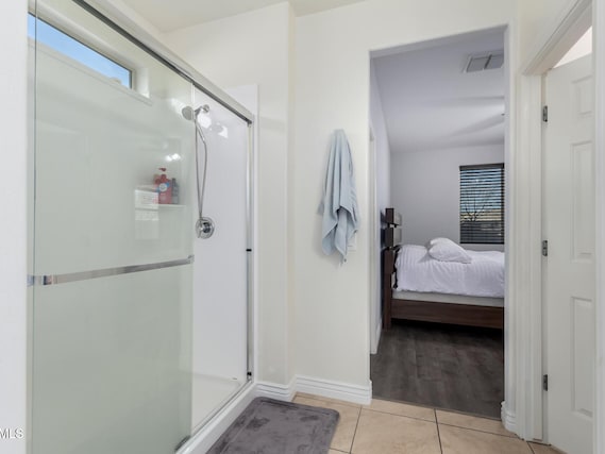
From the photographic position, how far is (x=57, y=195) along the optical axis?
963mm

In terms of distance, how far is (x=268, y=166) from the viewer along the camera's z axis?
6.66 ft

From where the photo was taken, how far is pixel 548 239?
164cm

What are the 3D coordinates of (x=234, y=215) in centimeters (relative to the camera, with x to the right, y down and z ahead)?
(-45, -8, 204)

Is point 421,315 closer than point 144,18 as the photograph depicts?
No

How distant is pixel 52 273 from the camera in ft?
3.13

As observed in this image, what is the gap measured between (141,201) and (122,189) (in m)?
0.09

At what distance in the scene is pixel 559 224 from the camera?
1595 mm

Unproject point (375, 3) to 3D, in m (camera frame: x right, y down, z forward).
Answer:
(0.46, -1.41, 1.99)

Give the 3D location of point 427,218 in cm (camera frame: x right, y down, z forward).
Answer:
(233, -16, 596)

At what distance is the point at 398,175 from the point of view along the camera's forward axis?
6178 millimetres

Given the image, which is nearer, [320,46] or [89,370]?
[89,370]

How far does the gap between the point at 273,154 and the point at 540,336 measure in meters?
1.78

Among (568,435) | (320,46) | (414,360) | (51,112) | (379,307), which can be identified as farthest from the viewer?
(379,307)

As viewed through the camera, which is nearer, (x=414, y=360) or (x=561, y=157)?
(x=561, y=157)

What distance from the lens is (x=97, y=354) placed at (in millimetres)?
1105

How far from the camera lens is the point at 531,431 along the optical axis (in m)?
1.67

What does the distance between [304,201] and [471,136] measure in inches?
169

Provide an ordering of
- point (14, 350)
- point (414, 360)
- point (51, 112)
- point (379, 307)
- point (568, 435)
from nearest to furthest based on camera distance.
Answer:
point (14, 350), point (51, 112), point (568, 435), point (414, 360), point (379, 307)

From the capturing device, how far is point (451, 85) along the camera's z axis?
3336mm

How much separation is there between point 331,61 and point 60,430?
7.52 ft

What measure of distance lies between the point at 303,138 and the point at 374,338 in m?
1.83

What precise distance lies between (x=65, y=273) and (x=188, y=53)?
191 centimetres
